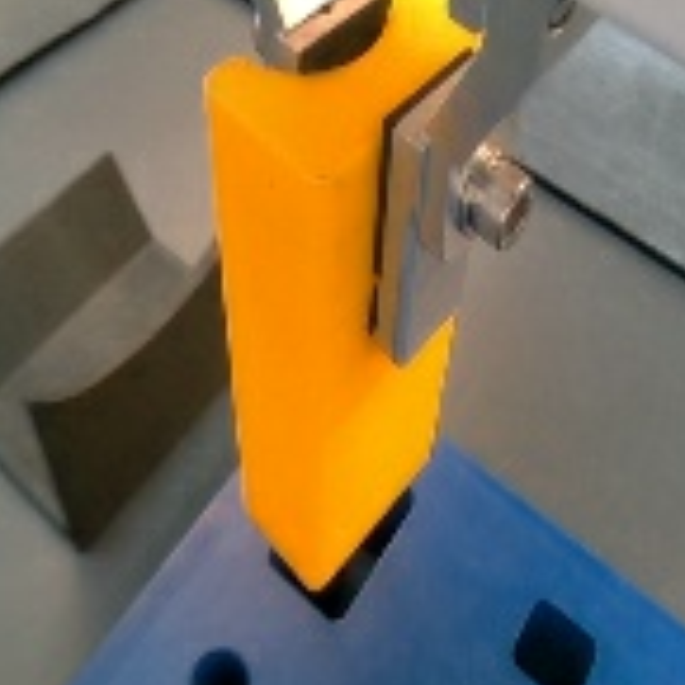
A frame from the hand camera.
> From the camera's point of view, is the surface at (252, 385) more than 0.12 metres away? (yes/no)
yes
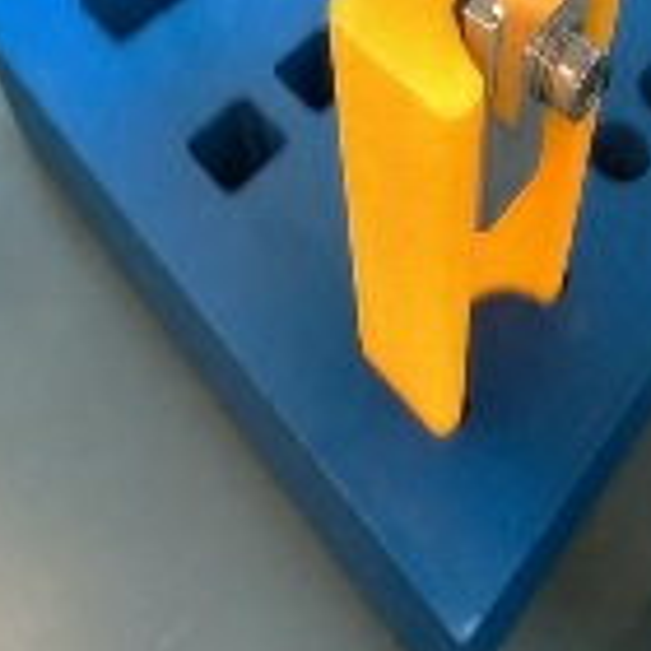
> From the camera's point of view, is the surface at (183, 44) more than 0.5 metres away? (yes/no)
no
